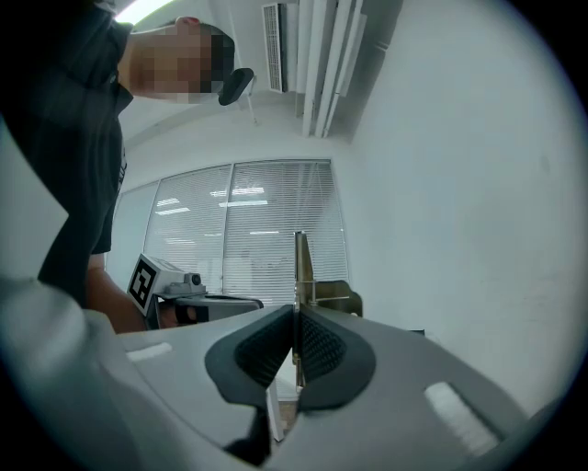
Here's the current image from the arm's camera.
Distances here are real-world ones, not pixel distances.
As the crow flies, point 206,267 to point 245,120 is 1.96 metres.
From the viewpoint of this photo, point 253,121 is 1.56 metres away.
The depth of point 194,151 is 1.44 metres.
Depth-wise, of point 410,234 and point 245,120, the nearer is point 410,234.
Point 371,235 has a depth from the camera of 1.22 metres.
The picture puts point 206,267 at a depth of 1.12 metres.
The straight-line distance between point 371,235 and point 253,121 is 2.06 metres.
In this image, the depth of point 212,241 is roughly 1.18 metres.
